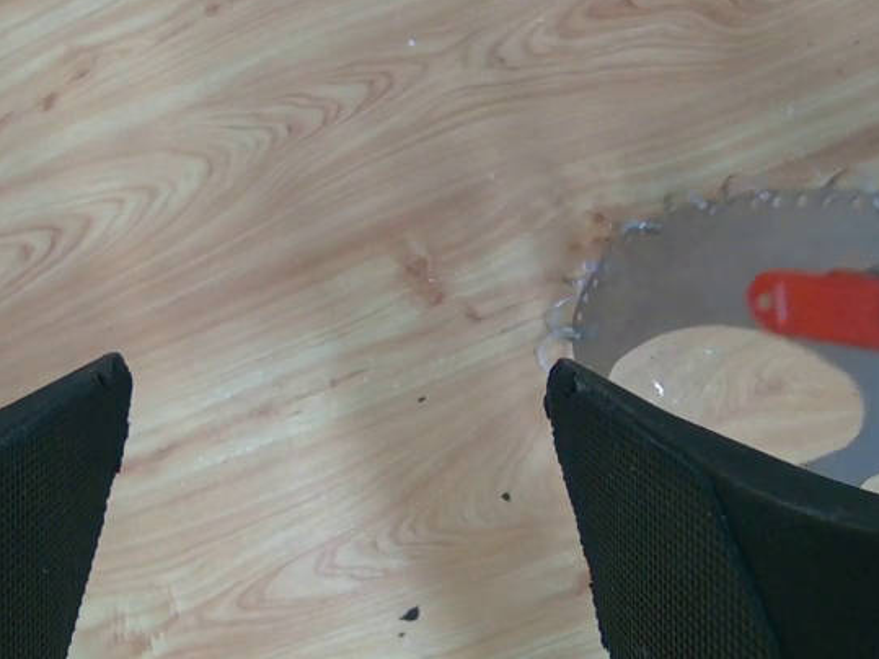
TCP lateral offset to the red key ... 0.24 metres to the right.
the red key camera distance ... 0.34 metres.
